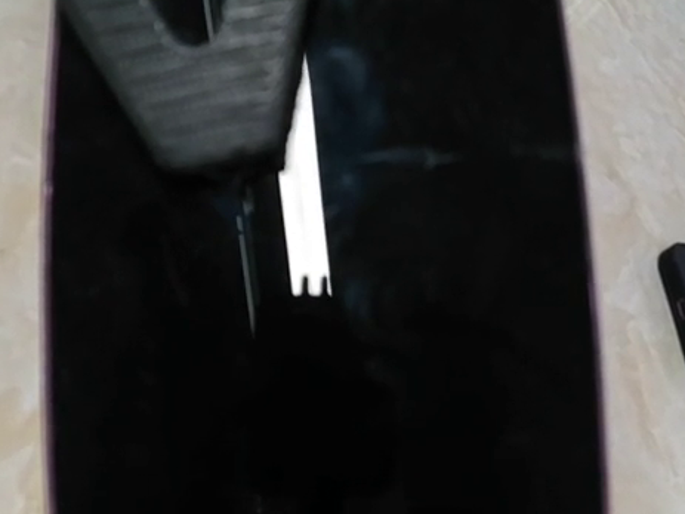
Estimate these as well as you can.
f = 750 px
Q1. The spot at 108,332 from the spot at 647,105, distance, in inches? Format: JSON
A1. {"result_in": 17.1}

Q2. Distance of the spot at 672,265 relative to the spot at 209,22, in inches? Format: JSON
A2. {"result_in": 13.3}

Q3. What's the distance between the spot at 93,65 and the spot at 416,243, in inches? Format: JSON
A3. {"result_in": 1.9}

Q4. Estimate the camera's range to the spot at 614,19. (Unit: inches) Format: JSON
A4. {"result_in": 19.1}

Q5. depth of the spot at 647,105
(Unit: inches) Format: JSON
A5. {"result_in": 17.8}

